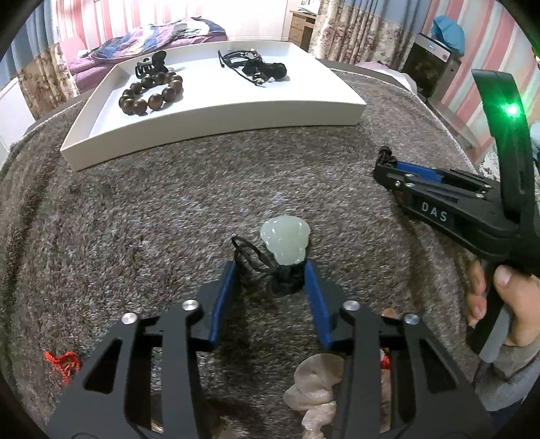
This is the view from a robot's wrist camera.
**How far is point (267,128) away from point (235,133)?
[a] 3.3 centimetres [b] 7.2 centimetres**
[a]

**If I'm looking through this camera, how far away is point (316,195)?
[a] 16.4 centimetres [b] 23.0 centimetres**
[a]

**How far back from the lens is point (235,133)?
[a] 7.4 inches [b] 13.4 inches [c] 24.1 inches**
[a]

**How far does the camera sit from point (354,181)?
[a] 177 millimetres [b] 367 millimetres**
[a]

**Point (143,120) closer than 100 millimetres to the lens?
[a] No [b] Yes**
[a]

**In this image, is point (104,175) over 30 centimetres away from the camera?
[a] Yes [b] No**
[b]

